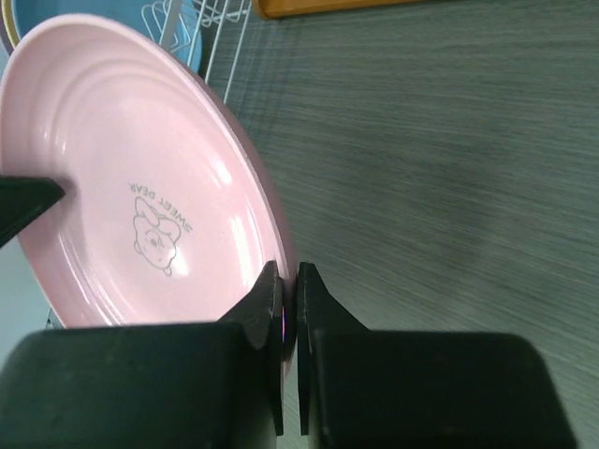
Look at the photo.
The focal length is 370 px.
Q1. What's the camera-distance offset of point <51, 74> beyond point <321, 314> in centimeters? Use a full sentence.
A1. Depth-wise, point <51, 74> exceeds point <321, 314> by 7.2 cm.

Q2. What is the depth value of point <209, 41> in centimeters? Use a full sentence.
A2. Relative to the camera, point <209, 41> sits at a depth of 48.5 cm.

Q3. Between point <105, 141> and point <335, 256>, which is nearer the lens? Use a full sentence.
A3. Of point <335, 256> and point <105, 141>, the camera is closer to point <105, 141>.

Q4. Along the viewing direction, how far away is point <497, 192> in centimeters? Use a full sentence.
A4. In this image, the depth of point <497, 192> is roughly 23.6 cm.

Q5. Along the viewing direction, how far away is point <481, 296> in centimeters? Use a full sentence.
A5. By my estimate, point <481, 296> is 23.5 cm from the camera.

Q6. Estimate the real-world distance between point <481, 296> and point <497, 192>. [centimeters] Use a full sentence.
A6. Measured point to point, point <481, 296> and point <497, 192> are 6.9 cm apart.

Q7. Report the point-to-point distance between point <321, 314> and point <105, 141>. [centimeters] Use a full sentence.
A7. Measured point to point, point <321, 314> and point <105, 141> are 14.7 cm apart.

